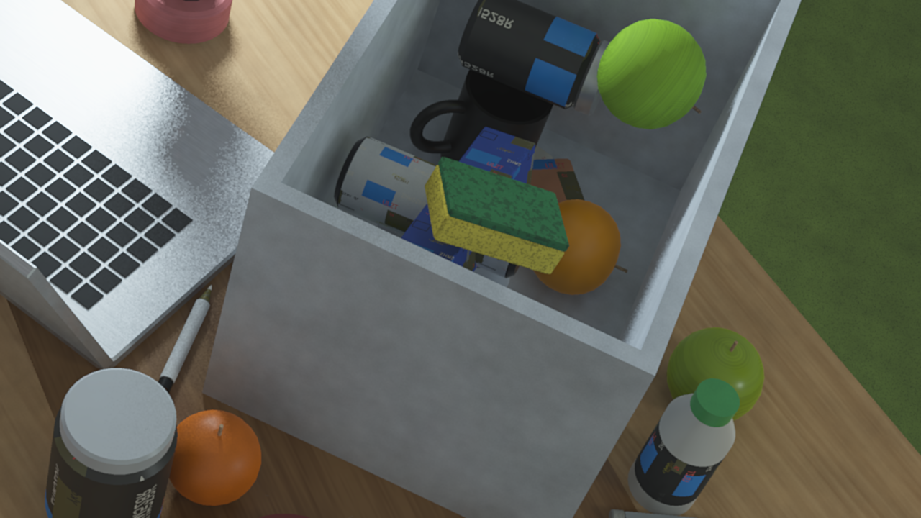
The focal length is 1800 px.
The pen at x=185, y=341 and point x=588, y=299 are 310 millimeters apart.
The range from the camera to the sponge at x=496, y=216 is 1137 millimeters.
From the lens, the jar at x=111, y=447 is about 1054 millimeters away.
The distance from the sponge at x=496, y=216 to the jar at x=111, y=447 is 278 millimeters.
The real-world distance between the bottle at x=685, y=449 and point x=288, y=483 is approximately 265 millimeters.
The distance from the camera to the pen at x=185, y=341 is 1232 millimeters.
